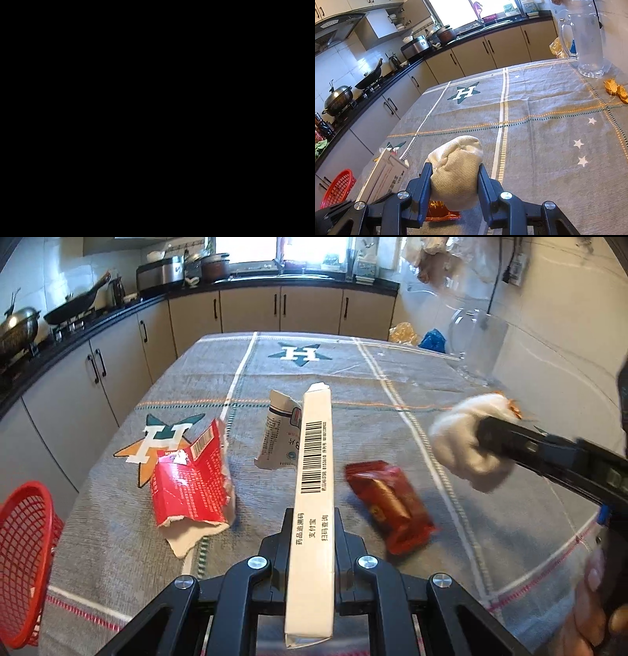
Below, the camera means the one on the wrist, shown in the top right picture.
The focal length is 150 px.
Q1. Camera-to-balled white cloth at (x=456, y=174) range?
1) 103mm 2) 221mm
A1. 1)

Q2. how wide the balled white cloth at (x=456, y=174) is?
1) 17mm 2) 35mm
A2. 2)

